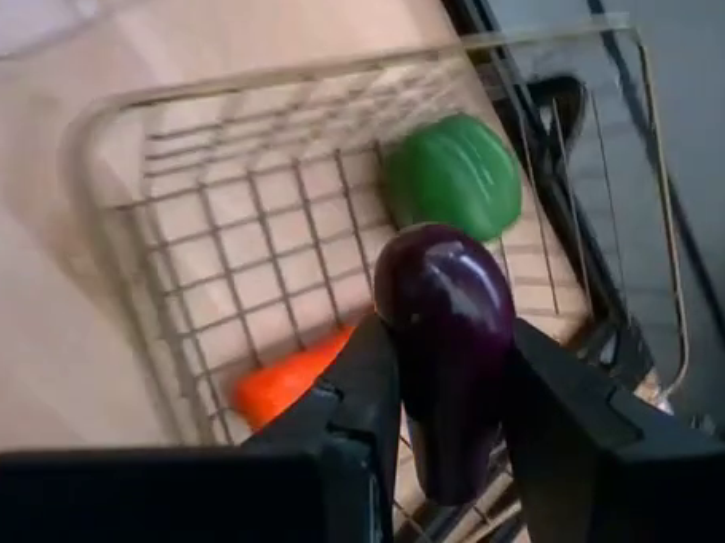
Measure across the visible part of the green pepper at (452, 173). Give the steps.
Real size: about 8.5 cm
Opposite edges: (383, 161), (519, 186)
Apparent size = sqrt((519 - 383)^2 + (186 - 161)^2) = 138 px
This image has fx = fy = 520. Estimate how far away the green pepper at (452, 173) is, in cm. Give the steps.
Depth = focal length * real size / apparent size = 520 * 8.5 / 138 = 32.0 cm
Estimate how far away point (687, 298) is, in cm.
194.9
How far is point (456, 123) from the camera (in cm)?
31.0
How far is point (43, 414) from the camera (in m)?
0.26
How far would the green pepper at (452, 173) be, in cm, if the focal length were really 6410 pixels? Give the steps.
Depth = focal length * real size / apparent size = 6410 * 8.5 / 138 = 394.8 cm
